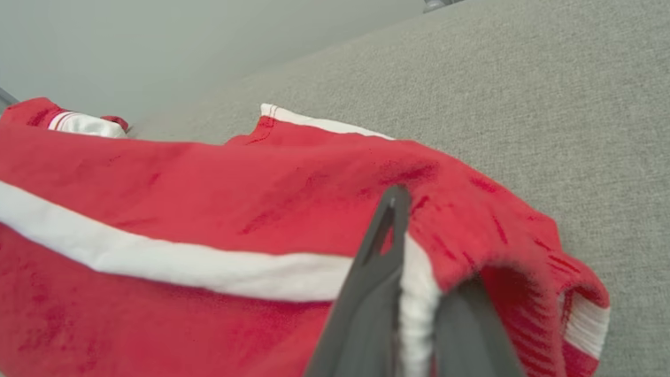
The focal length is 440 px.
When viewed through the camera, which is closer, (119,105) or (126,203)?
(126,203)

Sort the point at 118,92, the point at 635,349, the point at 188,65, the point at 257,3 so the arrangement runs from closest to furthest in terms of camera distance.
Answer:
the point at 635,349 < the point at 257,3 < the point at 188,65 < the point at 118,92

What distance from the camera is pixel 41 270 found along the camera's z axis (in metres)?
0.182

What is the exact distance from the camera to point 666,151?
17.5 cm

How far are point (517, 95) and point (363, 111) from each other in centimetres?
11.3

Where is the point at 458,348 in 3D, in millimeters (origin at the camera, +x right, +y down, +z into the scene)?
(18, 24, 64)

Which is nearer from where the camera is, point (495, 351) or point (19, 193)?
point (495, 351)

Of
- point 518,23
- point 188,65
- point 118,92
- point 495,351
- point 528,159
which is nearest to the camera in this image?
point 495,351

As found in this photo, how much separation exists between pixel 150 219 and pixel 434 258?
0.414 ft

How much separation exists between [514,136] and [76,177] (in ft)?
0.670

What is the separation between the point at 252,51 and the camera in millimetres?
819

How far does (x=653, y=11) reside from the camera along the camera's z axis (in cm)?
22.7

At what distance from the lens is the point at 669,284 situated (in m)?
0.148

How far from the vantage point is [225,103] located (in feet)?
1.536

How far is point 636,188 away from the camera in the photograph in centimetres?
17.4

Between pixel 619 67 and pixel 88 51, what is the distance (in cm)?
96.5

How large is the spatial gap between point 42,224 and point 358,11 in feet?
2.050

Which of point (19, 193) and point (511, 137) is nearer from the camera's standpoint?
point (19, 193)

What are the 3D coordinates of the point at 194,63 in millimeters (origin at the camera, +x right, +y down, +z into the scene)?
(-270, -244, 874)

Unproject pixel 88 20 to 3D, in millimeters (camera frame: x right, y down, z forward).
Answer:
(-453, -311, 845)

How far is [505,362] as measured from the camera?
6.1cm

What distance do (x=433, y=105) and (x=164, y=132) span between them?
33.8 centimetres

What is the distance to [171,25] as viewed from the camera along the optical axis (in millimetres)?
814
